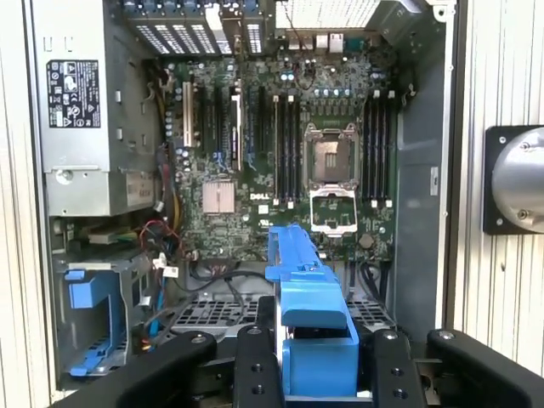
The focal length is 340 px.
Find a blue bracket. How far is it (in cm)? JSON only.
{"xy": [318, 365], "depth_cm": 10.1}
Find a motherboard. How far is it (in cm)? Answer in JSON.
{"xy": [282, 140], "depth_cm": 46.8}
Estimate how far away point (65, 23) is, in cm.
31.3
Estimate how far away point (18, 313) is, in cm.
52.4
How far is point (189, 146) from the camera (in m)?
0.462
